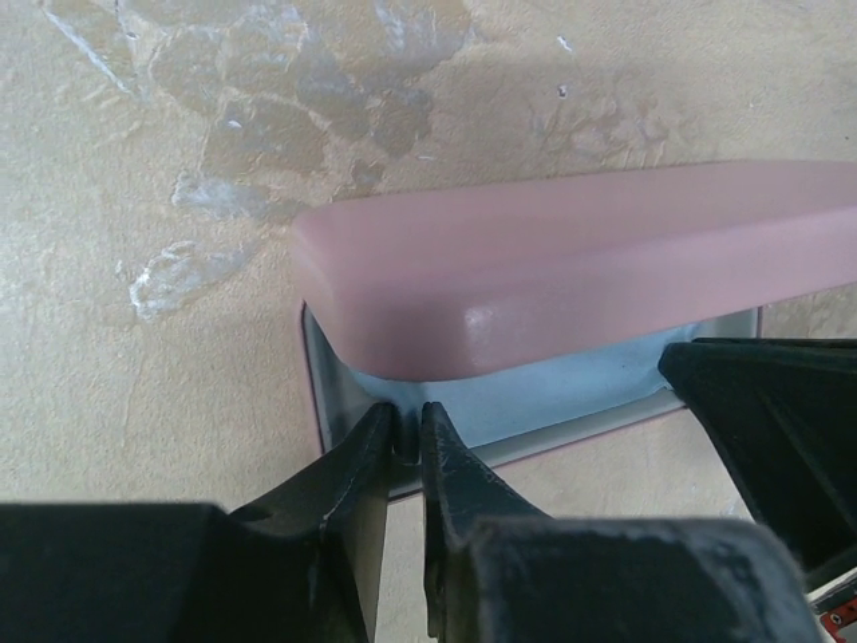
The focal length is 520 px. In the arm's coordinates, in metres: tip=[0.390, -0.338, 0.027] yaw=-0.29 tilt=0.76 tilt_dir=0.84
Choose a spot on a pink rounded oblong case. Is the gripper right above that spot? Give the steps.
Pink rounded oblong case: at (465, 281)
Going straight down, the gripper lands at: (406, 413)
Error right in the image: about -0.018 m (measured in the arm's xy plane; from this camera angle, the point appears right of the landing spot)
Error up in the image: about 0.043 m
Image right, in the arm's axes = (cos(yaw), sin(yaw)) = (cos(-0.29), sin(-0.29)) = (0.958, -0.286)
Image up, in the arm's axes = (-sin(yaw), cos(yaw)) = (0.286, 0.958)
Move = error right * image right + error up * image up = -0.018 * (0.958, -0.286) + 0.043 * (0.286, 0.958) = (-0.005, 0.046) m
Target = tip + move = (0.390, -0.338) + (-0.005, 0.046) = (0.385, -0.292) m
Distance to move = sqrt((-0.005)^2 + 0.046^2) = 0.046 m
Lined up (within 0.02 m)? 0.046 >= 0.02, so no
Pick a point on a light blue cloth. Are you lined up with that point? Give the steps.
Light blue cloth: at (516, 401)
Going straight down, the gripper lands at: (406, 413)
Error right in the image: about 0.039 m
Error up in the image: about -0.003 m
Image right, in the arm's axes = (cos(yaw), sin(yaw)) = (cos(-0.29), sin(-0.29)) = (0.958, -0.286)
Image up, in the arm's axes = (-sin(yaw), cos(yaw)) = (0.286, 0.958)
Move = error right * image right + error up * image up = 0.039 * (0.958, -0.286) + (-0.003) * (0.286, 0.958) = (0.037, -0.014) m
Target = tip + move = (0.390, -0.338) + (0.037, -0.014) = (0.427, -0.352) m
Distance to move = sqrt(0.037^2 + (-0.014)^2) = 0.040 m
Lined up (within 0.02 m)? 0.040 >= 0.02, so no
